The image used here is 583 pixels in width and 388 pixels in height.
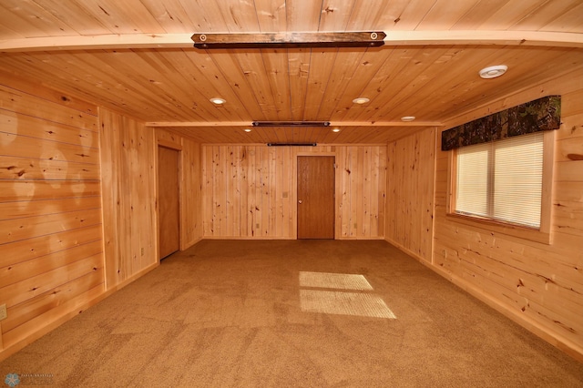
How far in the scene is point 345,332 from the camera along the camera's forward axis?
210cm

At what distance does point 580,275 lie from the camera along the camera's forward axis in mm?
1771

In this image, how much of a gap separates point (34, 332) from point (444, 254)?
14.9 ft

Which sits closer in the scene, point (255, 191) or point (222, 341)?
point (222, 341)

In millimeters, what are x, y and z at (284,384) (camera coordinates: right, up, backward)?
(-45, -1255, -1556)

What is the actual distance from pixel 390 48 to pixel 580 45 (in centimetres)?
110

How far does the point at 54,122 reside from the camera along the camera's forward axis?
2.22 metres

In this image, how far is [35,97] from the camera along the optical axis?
205cm

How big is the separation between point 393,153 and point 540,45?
3.72 metres

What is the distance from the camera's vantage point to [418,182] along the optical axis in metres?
4.09

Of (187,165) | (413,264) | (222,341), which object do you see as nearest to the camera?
(222,341)

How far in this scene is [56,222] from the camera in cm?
222

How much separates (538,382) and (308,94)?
281 cm

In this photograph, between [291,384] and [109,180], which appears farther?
[109,180]

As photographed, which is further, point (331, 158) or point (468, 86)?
point (331, 158)

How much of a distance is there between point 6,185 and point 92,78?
1.07 meters

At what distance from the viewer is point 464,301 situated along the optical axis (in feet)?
8.67

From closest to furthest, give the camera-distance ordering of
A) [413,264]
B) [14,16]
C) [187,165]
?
[14,16] < [413,264] < [187,165]

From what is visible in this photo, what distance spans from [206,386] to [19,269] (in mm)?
1815

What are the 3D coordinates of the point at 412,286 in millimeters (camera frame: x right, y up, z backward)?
(1543, -1182, -3023)

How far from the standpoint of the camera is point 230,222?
560 centimetres

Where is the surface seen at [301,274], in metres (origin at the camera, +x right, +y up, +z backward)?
(0.14, -1.18, -3.45)

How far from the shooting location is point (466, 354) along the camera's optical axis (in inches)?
71.8
